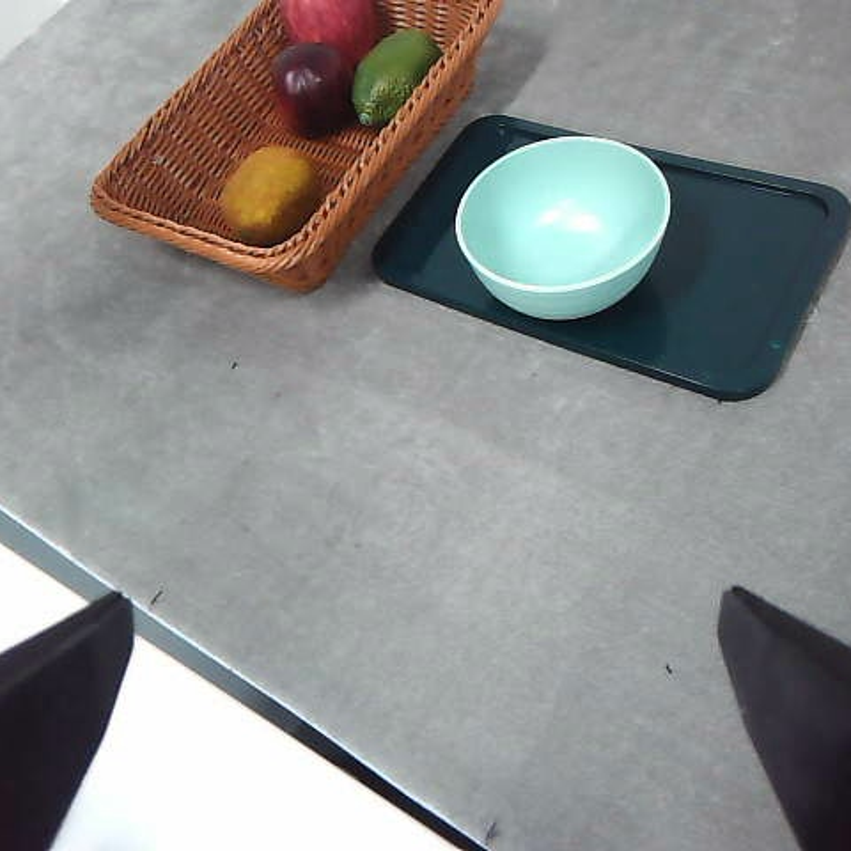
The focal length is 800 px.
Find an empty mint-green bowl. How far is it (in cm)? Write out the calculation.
Location: (562, 220)
Endpoints: (493, 294), (637, 150)
Apparent span = √((637 − 493)² + (294 − 150)²) = 204 px
True span ≈ 12.2 cm
Depth = focal length × true span / apparent span = 800 × 12.2 / 204 = 47.8 cm
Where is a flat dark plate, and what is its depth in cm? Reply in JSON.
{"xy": [749, 266], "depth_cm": 47.2}
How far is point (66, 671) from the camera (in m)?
0.103
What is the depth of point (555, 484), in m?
0.430
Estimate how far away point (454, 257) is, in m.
0.528
